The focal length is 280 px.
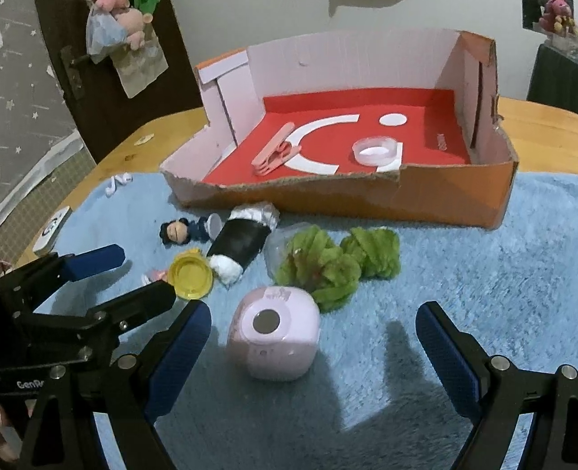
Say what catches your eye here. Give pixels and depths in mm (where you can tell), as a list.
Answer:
- clear tape roll (377,150)
- pink cube (275,338): 122 mm
- pink clothespin (275,151): 254 mm
- open cardboard box (449,206): 151 mm

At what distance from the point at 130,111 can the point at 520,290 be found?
4.834 ft

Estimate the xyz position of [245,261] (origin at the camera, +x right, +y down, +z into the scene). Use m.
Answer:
(-0.029, 0.017, 0.182)

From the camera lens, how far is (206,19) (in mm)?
1123

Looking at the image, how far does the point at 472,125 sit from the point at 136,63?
1420 mm

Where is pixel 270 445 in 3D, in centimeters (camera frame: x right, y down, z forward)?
(-1.1, 10.0, 10.4)

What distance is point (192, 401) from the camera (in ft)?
0.422

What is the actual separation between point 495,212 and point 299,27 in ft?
4.339

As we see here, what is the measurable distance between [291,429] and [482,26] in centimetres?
139.1

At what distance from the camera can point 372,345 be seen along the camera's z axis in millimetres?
129

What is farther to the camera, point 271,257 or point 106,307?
point 271,257

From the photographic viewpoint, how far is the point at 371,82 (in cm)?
29.4

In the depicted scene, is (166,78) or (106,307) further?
(166,78)

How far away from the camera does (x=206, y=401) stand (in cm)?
12.7

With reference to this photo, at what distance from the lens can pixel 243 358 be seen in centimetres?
11.9

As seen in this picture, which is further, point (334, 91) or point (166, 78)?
point (166, 78)

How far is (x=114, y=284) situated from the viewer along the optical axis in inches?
8.34

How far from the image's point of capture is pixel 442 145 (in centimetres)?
22.5
